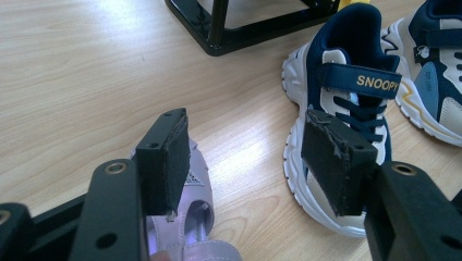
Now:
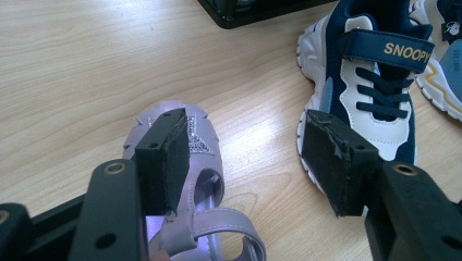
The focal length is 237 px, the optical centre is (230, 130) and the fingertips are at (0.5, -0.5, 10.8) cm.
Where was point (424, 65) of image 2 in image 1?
[394, 93]
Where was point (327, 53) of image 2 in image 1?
[308, 81]
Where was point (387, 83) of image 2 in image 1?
[362, 110]
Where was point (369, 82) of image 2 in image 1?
[346, 110]
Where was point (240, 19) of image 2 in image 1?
[227, 47]
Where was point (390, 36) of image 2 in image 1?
[361, 69]
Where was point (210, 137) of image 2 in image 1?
[200, 167]
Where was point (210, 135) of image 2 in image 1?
[200, 165]
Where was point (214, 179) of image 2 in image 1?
[204, 207]
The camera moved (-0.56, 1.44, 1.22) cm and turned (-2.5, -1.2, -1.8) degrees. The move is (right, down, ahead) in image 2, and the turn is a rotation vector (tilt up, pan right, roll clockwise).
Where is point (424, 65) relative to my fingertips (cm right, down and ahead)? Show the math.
Match in image 1: (394, 93)
Lens distortion: small
Without the rotation = (394, 93) rotated by (2.5, 1.2, 1.8) degrees = (404, 87)
Disparity in y = 87 - 65 = 22 px
Pixels from centre = 87 - 130 = -43 px
Depth = (focal length × move down - pixels from centre × move ahead) / disparity = (237 × 1.44 - (-43) × 1.22) / 22 = (341.28 - (-52.46)) / 22 = 393.74 / 22 = 17.9 cm
Right of the camera ≈ 14.8 cm
Down from the camera ≈ -5.0 cm
Offset = (right, down, depth) - fingertips = (14.8, -5.0, 17.9) - (0.5, -0.5, 10.8) = (14.3, -4.5, 7.1) cm
Is that point where the fingertips would close? no
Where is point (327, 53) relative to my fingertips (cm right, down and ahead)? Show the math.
Match in image 1: (308, 81)
Lens distortion: small
Without the rotation = (308, 81) rotated by (2.5, 1.2, 1.8) degrees = (316, 72)
Disparity in y = 72 - 53 = 19 px
Pixels from centre = 72 - 130 = -58 px
Depth = (focal length × move down - pixels from centre × move ahead) / disparity = (237 × 1.44 - (-58) × 1.22) / 19 = (341.28 - (-70.76)) / 19 = 412.04 / 19 = 21.7 cm
Right of the camera = (x - centre x) × depth / focal length = (327 - 230) × 21.7 / 237 = 8.9 cm
Down from the camera = (y - centre y) × depth / focal length = (53 - 130) × 21.7 / 237 = -7.1 cm
Offset = (right, down, depth) - fingertips = (8.9, -7.1, 21.7) - (0.5, -0.5, 10.8) = (8.4, -6.6, 10.9) cm
Is that point where the fingertips would close? no
